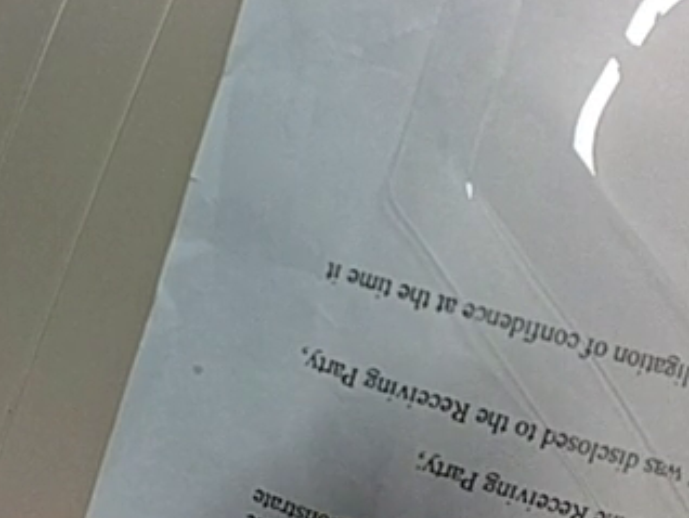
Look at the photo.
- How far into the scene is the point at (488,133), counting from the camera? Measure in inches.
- 3.9 in
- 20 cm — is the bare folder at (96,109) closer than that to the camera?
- yes
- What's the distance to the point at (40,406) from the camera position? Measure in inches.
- 4.2 in
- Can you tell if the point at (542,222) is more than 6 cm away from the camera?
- yes
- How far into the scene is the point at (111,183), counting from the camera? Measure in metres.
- 0.109 m
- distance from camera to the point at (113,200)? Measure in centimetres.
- 10.9 cm
